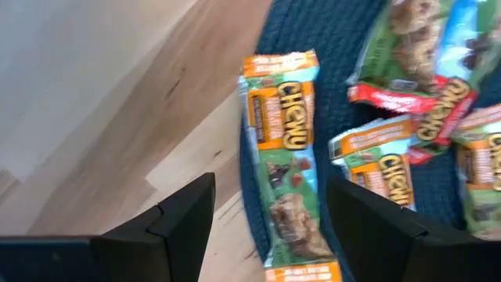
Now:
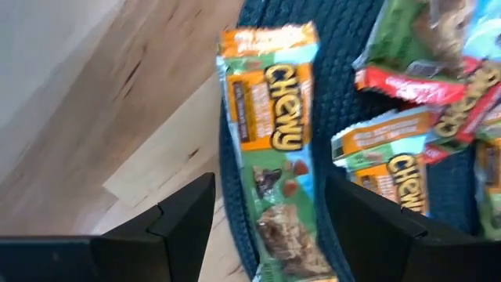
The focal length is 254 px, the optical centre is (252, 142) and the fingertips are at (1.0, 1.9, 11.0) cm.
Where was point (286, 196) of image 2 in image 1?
[294, 186]
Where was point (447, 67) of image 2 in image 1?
[421, 84]
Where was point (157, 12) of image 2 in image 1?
[194, 43]
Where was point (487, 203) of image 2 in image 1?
[469, 199]
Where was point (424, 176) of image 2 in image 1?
[409, 173]
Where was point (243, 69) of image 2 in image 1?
[260, 85]
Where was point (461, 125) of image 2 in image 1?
[439, 131]
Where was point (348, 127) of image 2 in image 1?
[345, 131]
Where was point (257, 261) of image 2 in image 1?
[269, 245]
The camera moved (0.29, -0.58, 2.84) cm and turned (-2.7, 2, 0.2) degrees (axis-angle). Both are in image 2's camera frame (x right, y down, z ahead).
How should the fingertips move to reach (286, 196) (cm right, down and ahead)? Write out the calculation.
Same point in image 1: (294, 186)
Lens distortion: small
Corrected for the turn = (294, 186) rotated by (2.7, -2, -0.2) degrees = (285, 173)
Shift in y = 173 - 196 = -23 px
Pixels from centre = 173 - 142 = 31 px
Depth = (focal length * move down - pixels from centre * move ahead) / shift = (254 * (-0.58) - 31 * 2.84) / (-23) = (-147.32 - 88.04) / (-23) = -235.36 / (-23) = 10.2 cm
Right of the camera = (x - centre x) * depth / focal length = (286 - 252) * 10.2 / 254 = 1.4 cm
Down from the camera = (y - centre y) * depth / focal length = (196 - 142) * 10.2 / 254 = 2.2 cm
From the fingertips = (right, down, depth) - fingertips = (1.4, 2.2, 10.2) - (1.0, 1.9, 11.0) = (0.4, 0.3, -0.8) cm
Would closing now pinch that exact spot? yes
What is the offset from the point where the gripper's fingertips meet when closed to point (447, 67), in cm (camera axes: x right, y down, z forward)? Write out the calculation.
Same point in image 1: (421, 84)
Lens distortion: small
Corrected for the turn = (421, 84) rotated by (2.7, -2, -0.2) degrees = (410, 72)
Shift in x = 410 - 447 = -37 px
Pixels from centre = 410 - 252 = 158 px
Depth = (focal length * move right - pixels from centre * move ahead) / shift = (254 * 0.29 - 158 * 2.84) / (-37) = (73.66 - 448.72) / (-37) = -375.06 / (-37) = 10.1 cm
Right of the camera = (x - centre x) * depth / focal length = (447 - 252) * 10.1 / 254 = 7.8 cm
Down from the camera = (y - centre y) * depth / focal length = (67 - 142) * 10.1 / 254 = -3.0 cm
From the fingertips = (right, down, depth) - fingertips = (7.8, -3.0, 10.1) - (1.0, 1.9, 11.0) = (6.8, -4.9, -0.9) cm
Would closing now pinch that exact spot? no
